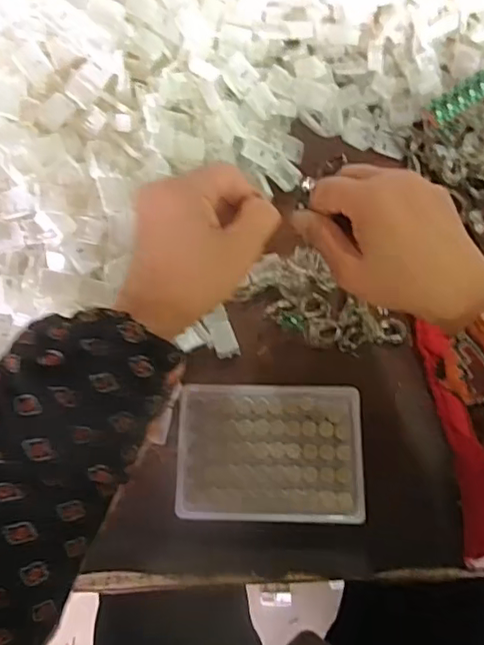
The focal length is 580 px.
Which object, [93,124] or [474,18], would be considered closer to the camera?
[93,124]

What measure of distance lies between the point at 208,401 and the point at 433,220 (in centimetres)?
20.0

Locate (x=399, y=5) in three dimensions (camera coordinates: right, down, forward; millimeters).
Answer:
(132, -267, 490)

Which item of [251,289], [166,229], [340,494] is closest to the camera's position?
[166,229]

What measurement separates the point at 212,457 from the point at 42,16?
1.093ft

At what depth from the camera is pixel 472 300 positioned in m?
0.319

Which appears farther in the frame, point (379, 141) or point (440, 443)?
point (379, 141)

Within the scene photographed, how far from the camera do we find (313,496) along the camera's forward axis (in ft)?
1.322

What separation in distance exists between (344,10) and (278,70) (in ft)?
0.236

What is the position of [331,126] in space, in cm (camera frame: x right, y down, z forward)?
(7.7, -17.0, 50.1)

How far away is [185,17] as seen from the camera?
1.479ft

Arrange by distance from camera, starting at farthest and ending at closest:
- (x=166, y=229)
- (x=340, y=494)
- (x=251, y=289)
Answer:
(x=251, y=289)
(x=340, y=494)
(x=166, y=229)

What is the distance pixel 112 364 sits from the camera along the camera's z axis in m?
0.292

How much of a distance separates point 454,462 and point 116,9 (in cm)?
40.3

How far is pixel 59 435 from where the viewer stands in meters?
0.280

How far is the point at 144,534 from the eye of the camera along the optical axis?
0.445 meters

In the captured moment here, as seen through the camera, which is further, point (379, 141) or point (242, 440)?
point (379, 141)

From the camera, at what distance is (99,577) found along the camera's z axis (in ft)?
1.307

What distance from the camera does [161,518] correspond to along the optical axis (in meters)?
0.450

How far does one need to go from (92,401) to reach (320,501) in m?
0.192

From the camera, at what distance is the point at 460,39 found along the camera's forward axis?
495mm

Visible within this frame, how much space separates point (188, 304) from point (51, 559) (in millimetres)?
147

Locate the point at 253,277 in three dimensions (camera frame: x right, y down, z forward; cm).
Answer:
(0.9, -3.6, 46.1)
